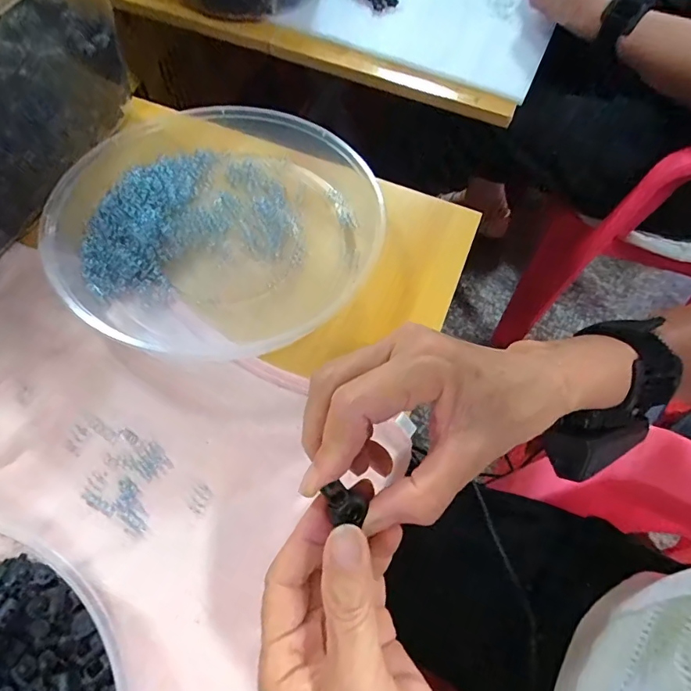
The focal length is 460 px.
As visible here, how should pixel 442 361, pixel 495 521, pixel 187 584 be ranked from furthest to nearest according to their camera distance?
pixel 495 521, pixel 187 584, pixel 442 361

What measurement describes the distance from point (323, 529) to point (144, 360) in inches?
7.24

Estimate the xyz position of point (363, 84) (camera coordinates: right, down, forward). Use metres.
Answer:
(0.021, -0.314, 0.558)

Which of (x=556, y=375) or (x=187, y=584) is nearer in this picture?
(x=556, y=375)

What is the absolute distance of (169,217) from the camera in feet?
1.19

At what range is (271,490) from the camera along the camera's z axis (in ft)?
0.93

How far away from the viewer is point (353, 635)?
0.587 ft

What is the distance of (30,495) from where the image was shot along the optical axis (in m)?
0.28

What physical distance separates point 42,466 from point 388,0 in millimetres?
630

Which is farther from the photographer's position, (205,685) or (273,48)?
(273,48)

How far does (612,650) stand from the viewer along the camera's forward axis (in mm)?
288

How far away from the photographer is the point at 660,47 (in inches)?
18.70

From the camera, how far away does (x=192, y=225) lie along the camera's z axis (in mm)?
362

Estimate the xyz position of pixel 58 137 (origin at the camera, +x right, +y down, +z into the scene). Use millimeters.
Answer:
(-219, -158, 354)

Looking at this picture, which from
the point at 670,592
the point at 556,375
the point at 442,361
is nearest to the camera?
the point at 442,361

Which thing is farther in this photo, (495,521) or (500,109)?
(500,109)

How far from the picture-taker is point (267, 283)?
13.56 inches

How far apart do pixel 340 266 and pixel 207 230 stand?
0.11m

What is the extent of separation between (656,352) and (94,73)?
43.7 centimetres

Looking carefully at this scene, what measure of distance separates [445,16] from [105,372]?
2.041ft

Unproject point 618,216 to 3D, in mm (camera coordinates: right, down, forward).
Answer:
(356, -168, 605)

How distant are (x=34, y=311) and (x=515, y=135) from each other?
55.0cm

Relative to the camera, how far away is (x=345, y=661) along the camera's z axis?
0.18 meters
